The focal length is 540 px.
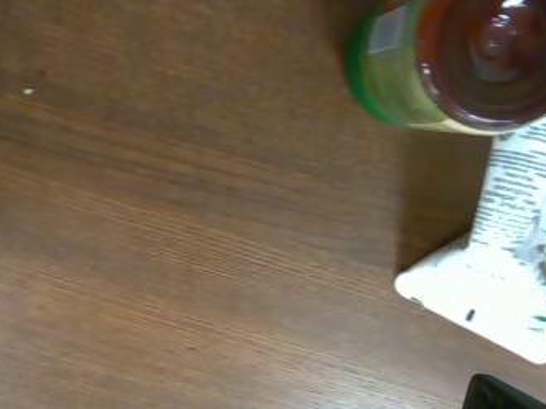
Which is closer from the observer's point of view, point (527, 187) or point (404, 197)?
point (527, 187)

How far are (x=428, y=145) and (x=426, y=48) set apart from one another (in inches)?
3.99

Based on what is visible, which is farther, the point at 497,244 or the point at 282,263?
the point at 282,263

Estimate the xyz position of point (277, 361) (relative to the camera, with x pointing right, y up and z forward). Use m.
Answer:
(0.002, -0.088, 0.299)

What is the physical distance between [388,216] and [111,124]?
152mm

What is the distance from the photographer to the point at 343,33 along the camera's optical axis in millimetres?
274

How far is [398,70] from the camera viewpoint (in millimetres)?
209

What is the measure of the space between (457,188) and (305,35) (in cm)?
11.3

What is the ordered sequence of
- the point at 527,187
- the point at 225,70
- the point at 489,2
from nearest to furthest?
the point at 489,2
the point at 527,187
the point at 225,70

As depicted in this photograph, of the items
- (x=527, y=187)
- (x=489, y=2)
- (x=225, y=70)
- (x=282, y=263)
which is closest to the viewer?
(x=489, y=2)

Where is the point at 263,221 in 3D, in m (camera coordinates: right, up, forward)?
(-0.006, -0.009, 0.284)

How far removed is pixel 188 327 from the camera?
0.945 ft

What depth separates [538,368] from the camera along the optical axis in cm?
32.2

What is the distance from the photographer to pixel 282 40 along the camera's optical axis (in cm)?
27.0

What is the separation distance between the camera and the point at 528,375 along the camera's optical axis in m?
0.322

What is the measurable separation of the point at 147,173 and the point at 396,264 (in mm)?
142

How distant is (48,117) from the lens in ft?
0.849

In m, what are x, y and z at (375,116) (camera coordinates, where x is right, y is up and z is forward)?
(0.048, 0.042, 0.267)

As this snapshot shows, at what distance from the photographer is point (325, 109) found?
0.916ft

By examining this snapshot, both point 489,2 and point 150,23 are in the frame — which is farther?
point 150,23

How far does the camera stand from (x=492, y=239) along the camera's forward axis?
0.819 feet

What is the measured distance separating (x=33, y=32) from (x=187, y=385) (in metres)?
0.203

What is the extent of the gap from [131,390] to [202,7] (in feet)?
0.679
